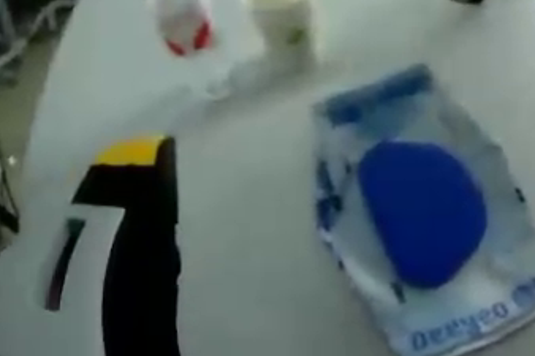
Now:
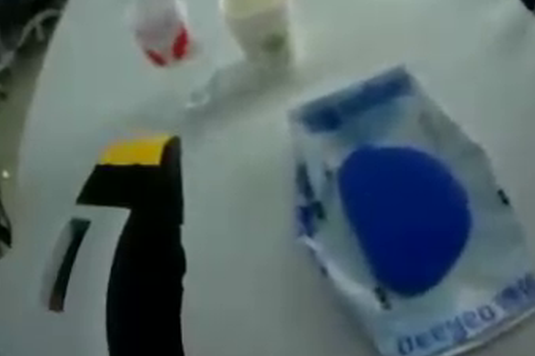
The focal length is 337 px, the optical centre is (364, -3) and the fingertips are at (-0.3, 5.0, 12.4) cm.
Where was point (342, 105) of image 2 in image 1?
[363, 100]
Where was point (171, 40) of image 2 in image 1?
[193, 31]
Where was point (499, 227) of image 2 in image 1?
[515, 224]
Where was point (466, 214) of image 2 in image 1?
[482, 211]
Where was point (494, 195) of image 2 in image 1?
[511, 193]
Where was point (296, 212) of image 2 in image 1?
[315, 205]
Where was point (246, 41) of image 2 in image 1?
[268, 34]
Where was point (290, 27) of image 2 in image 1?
[312, 21]
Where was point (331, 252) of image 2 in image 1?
[348, 246]
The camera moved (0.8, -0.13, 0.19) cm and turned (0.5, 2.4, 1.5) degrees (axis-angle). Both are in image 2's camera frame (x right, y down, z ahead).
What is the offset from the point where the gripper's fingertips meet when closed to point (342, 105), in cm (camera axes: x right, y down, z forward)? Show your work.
In image 1: (363, 100)
Lens distortion: too large to triangulate
Estimated depth ≈ 24.2 cm
Right of the camera ≈ -1.7 cm
Down from the camera ≈ 8.0 cm
Offset = (right, down, depth) − fingertips = (-1.7, 8.0, 24.2) − (-0.3, 5.0, 12.4) = (-1.4, 3.0, 11.8) cm
Is that point where the fingertips would close? no
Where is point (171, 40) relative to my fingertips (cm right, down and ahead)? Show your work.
In image 1: (193, 31)
Lens distortion: too large to triangulate
Estimated depth ≈ 23.6 cm
Right of the camera ≈ -15.5 cm
Down from the camera ≈ 3.4 cm
Offset = (right, down, depth) − fingertips = (-15.5, 3.4, 23.6) − (-0.3, 5.0, 12.4) = (-15.2, -1.6, 11.2) cm
Is that point where the fingertips would close? no
